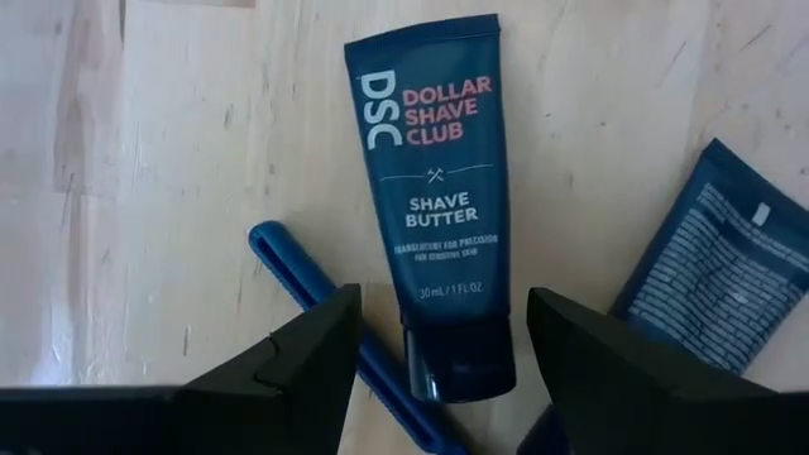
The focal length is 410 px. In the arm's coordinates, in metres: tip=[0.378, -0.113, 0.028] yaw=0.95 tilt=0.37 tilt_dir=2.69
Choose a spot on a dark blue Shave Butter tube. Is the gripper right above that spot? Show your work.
Dark blue Shave Butter tube: at (434, 190)
Where the gripper would land: (445, 303)
Gap right in the picture ≈ -0.003 m
Gap up in the picture ≈ 0.028 m
Picture right, in the arm's axes = (cos(yaw), sin(yaw)) = (cos(0.95), sin(0.95)) = (0.582, 0.813)
Picture up, in the arm's axes = (-sin(yaw), cos(yaw)) = (-0.813, 0.582)
Move = gap right * picture right + gap up * picture up = -0.003 * (0.582, 0.813) + 0.028 * (-0.813, 0.582) = (-0.025, 0.014) m
Target = tip + move = (0.378, -0.113) + (-0.025, 0.014) = (0.353, -0.099) m
Distance to move = sqrt((-0.025)^2 + 0.014^2) = 0.029 m
Lined up (within 0.02 m)? 0.029 >= 0.02, so no
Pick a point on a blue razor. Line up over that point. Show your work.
Blue razor: at (298, 272)
Where the gripper would land: (445, 303)
Gap right in the picture ≈ -0.042 m
Gap up in the picture ≈ 0.007 m
Picture right, in the arm's axes = (cos(yaw), sin(yaw)) = (cos(0.95), sin(0.95)) = (0.582, 0.813)
Picture up, in the arm's axes = (-sin(yaw), cos(yaw)) = (-0.813, 0.582)
Move = gap right * picture right + gap up * picture up = -0.042 * (0.582, 0.813) + 0.007 * (-0.813, 0.582) = (-0.030, -0.030) m
Target = tip + move = (0.378, -0.113) + (-0.030, -0.030) = (0.348, -0.143) m
Distance to move = sqrt((-0.030)^2 + (-0.030)^2) = 0.042 m
Lined up before moving (within 0.02 m)? 0.042 >= 0.02, so no
